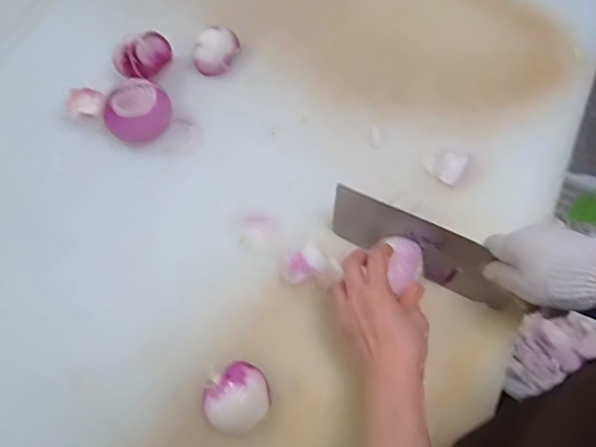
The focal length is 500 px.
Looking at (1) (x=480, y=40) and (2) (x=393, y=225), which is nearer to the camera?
(2) (x=393, y=225)

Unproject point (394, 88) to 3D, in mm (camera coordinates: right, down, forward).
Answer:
(131, -183, 667)

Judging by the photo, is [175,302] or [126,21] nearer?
[175,302]

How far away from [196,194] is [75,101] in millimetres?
228

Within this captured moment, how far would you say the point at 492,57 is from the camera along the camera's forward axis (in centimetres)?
66.6

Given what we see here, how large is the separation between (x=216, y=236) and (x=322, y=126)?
0.646 ft

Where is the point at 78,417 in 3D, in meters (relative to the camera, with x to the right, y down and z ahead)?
(-0.231, 0.204, 0.543)

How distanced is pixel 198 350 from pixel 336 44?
1.456 feet

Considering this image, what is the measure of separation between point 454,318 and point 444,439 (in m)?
0.120

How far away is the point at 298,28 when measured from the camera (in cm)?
71.9

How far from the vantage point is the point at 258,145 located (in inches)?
25.06

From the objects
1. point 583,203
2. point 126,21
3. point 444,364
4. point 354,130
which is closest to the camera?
point 444,364

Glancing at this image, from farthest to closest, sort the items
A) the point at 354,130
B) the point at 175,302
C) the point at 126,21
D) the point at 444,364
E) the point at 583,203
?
the point at 583,203, the point at 126,21, the point at 354,130, the point at 175,302, the point at 444,364

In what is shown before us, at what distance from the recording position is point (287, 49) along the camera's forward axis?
709 millimetres

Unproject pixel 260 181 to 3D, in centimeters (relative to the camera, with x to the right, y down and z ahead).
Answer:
(-4.5, -5.2, 61.5)

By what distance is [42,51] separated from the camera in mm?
752

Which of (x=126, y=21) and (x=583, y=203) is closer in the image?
(x=126, y=21)

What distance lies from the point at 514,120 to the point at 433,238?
24.2 centimetres

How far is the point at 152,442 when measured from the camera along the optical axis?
523mm

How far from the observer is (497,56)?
0.666 meters

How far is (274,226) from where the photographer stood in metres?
0.588

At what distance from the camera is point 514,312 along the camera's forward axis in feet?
1.677

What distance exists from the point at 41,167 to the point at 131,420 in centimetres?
33.8
